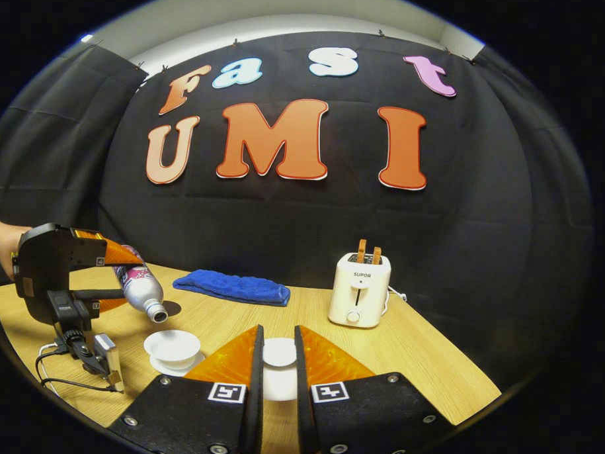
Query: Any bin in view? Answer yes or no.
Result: No.
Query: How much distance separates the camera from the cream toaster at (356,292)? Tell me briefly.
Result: Maybe 395 mm.
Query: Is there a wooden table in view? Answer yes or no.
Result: Yes.
